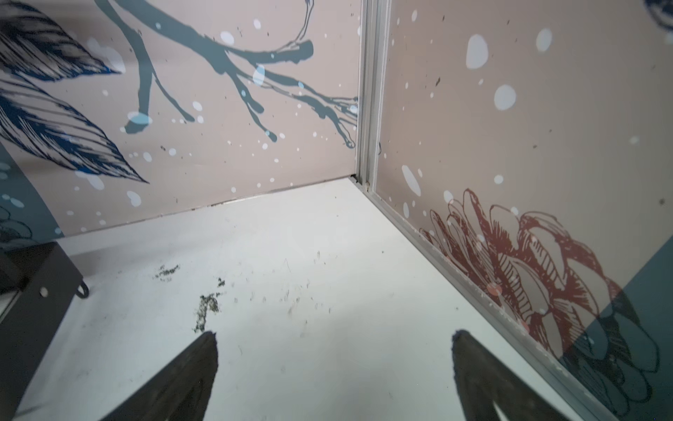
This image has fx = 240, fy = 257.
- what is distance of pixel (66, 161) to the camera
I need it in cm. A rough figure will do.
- about 37cm
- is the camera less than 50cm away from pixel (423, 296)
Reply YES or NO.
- YES
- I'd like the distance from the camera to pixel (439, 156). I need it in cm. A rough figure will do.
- about 36cm
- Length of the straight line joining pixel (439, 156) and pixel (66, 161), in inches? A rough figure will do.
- about 23in
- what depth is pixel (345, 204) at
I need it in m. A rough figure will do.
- about 0.44m
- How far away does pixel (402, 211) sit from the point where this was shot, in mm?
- about 481mm
